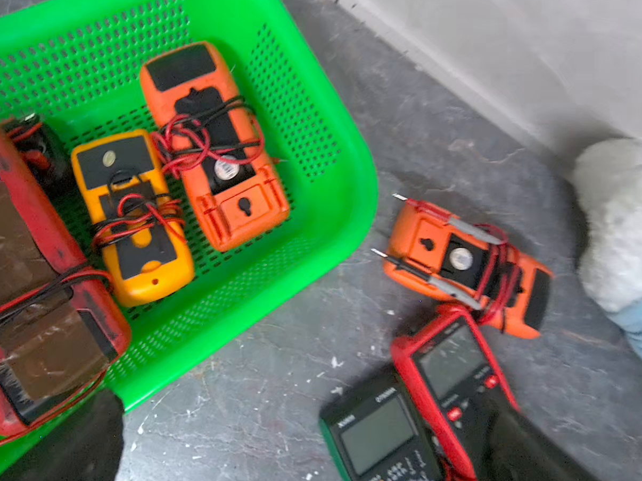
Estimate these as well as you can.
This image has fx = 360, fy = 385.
If the dark green multimeter stays put, which way does the orange meter at (208, 139) go to reach it, right or left?
Right.
In the camera image, is the dark green multimeter up or down from the orange meter at (208, 139)?
Down.
Is the orange meter at (208, 139) too wide for gripper fingers that max out at 6 cm?
Yes.
In terms of the image's left and right, which way does the red meter at (445, 363) go to reach the orange meter at (208, 139)?
Left.
Up or down in the image: which way must the red meter at (445, 363) move to reach the orange meter at (208, 139)?
Up.
